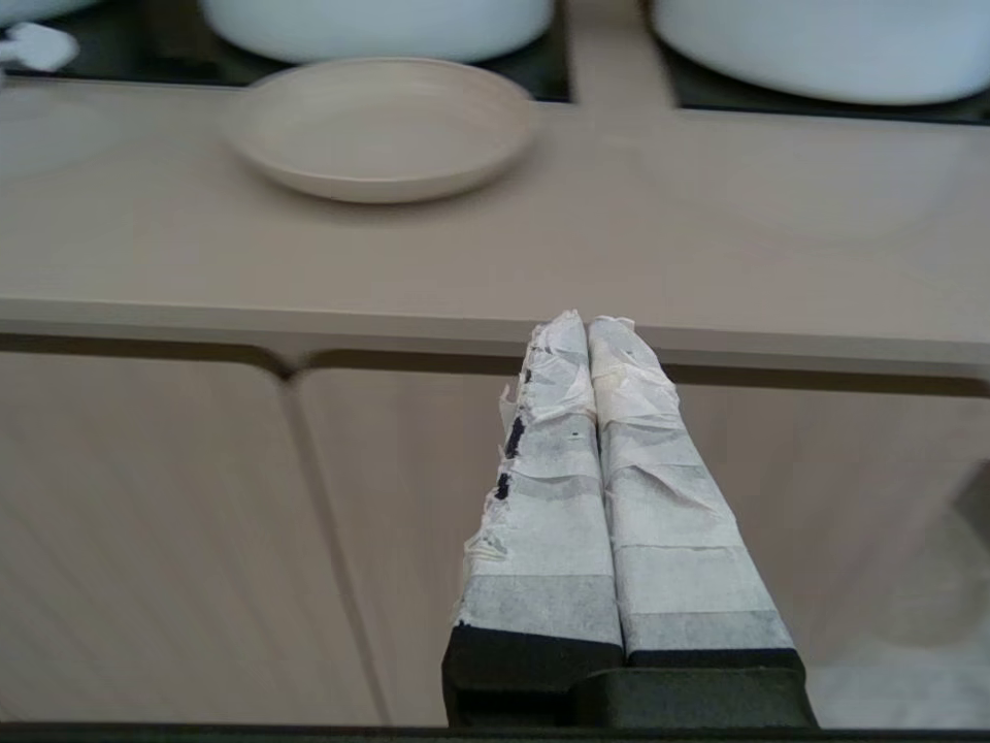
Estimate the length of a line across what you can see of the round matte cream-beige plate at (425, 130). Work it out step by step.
True size ≈ 19.8 cm
Edges: (226, 130), (535, 130)
Size in pixels = 535 − 226 = 309 px
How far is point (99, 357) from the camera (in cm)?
35.2
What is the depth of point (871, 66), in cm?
51.8
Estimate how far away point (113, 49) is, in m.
0.561
